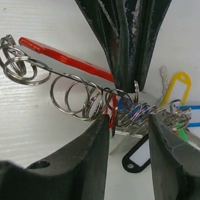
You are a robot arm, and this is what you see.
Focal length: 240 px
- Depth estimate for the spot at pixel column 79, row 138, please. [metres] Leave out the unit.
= 0.105
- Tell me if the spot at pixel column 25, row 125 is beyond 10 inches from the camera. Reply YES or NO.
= NO
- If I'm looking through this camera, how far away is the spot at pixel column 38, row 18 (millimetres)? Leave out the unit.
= 243
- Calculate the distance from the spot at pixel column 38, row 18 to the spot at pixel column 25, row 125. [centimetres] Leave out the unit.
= 10.5
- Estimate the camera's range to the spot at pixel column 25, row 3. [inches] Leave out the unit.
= 9.6
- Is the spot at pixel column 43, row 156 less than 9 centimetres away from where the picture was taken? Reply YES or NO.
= NO
